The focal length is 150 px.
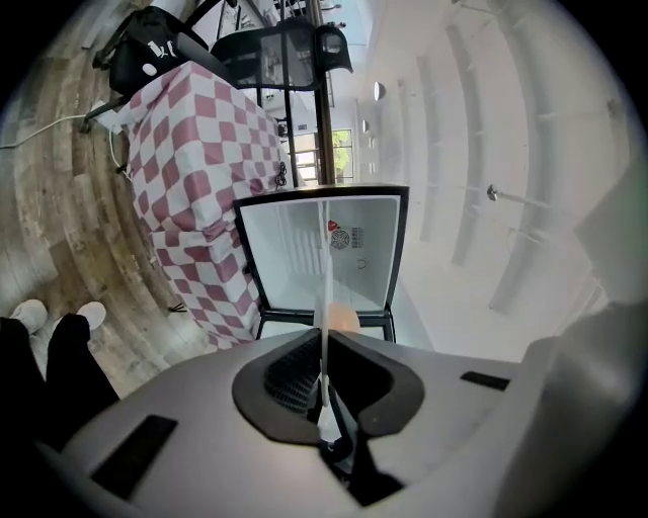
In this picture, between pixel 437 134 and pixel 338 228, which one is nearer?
pixel 338 228

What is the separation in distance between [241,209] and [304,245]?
30.7cm

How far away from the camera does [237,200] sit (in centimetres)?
37.0

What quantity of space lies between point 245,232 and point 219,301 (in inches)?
9.46

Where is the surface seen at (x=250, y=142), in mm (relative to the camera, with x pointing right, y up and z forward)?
(-266, 426, 452)

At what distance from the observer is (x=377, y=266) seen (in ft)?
1.714

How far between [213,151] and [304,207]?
13.85 inches

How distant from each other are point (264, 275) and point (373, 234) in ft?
1.363

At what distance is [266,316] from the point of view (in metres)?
0.511

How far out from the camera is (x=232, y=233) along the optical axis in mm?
404

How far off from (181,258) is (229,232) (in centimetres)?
17.6

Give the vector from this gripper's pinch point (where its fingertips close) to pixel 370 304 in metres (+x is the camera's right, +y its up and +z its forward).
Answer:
(0.158, -0.111, 0.405)

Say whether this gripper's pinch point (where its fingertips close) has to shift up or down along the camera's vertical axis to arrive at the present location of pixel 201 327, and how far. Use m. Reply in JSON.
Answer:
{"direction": "down", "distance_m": 0.257}

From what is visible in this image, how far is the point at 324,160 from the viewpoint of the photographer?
2.496ft

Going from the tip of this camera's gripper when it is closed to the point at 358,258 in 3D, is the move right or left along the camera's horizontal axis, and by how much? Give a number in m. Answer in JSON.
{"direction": "right", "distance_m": 0.145}

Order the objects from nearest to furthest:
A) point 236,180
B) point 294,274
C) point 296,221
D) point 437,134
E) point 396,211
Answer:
1. point 396,211
2. point 236,180
3. point 296,221
4. point 294,274
5. point 437,134

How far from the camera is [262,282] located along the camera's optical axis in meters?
0.495

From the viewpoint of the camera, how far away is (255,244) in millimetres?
449

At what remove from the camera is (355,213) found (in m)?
0.555

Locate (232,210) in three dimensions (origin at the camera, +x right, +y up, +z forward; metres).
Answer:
(-0.266, 0.137, 0.400)

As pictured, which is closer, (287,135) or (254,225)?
(254,225)

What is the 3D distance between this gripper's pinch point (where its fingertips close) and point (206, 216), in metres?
0.385

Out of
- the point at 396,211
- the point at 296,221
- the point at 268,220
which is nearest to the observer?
the point at 396,211

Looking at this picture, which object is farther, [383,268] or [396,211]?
[383,268]

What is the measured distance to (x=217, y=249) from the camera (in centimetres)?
35.0

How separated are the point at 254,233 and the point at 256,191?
0.662 feet

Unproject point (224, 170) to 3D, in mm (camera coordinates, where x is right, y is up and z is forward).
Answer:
(-276, 245, 350)
